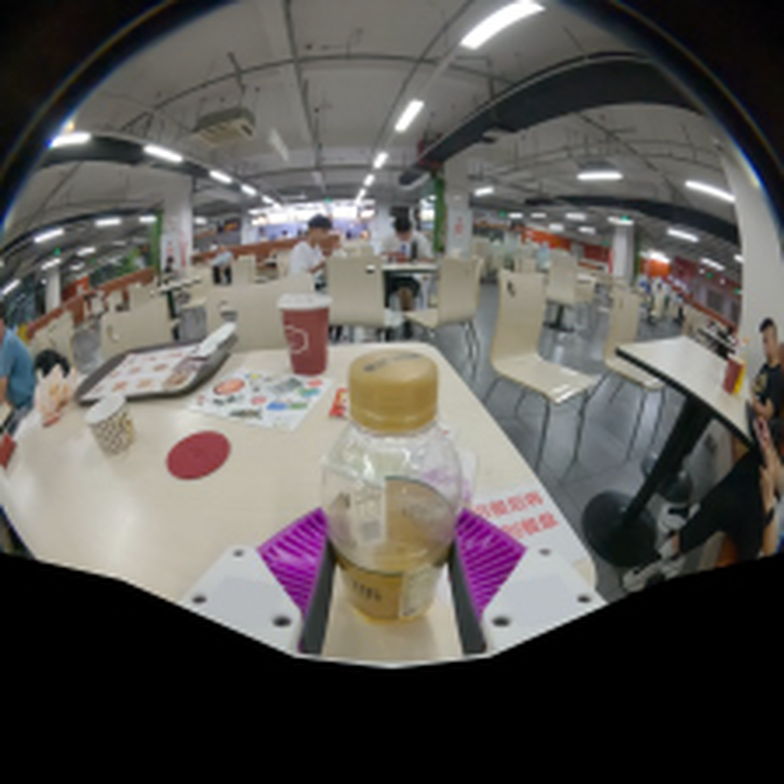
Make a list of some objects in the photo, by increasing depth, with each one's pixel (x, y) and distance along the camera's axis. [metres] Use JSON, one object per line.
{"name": "red round coaster", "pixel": [197, 456], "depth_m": 0.304}
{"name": "red paper cup", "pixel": [306, 320], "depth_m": 0.452}
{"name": "beige chair", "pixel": [253, 306], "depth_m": 0.803}
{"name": "beige chair", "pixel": [624, 313], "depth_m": 1.368}
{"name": "beige chair", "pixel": [516, 358], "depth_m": 1.394}
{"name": "beige chair", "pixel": [355, 281], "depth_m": 1.702}
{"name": "beige chair", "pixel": [460, 281], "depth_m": 1.796}
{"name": "beige chair", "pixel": [561, 285], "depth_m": 3.011}
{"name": "beige chair", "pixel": [586, 288], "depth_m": 3.087}
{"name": "beige chair", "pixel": [246, 271], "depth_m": 3.350}

